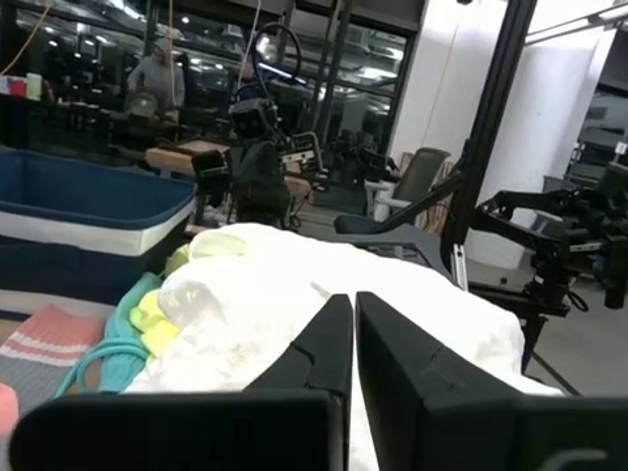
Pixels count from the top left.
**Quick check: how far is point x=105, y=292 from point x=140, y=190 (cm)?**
Around 28.0 cm, point to point.

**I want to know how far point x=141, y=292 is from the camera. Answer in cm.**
That's 40.9 cm.

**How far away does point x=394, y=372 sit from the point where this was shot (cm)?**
Roughly 7.0 cm.

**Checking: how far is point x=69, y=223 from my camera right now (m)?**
Maybe 0.382 m.

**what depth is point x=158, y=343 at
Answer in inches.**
It's roughly 13.3 in from the lens.

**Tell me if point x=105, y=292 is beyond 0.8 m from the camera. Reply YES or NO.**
NO

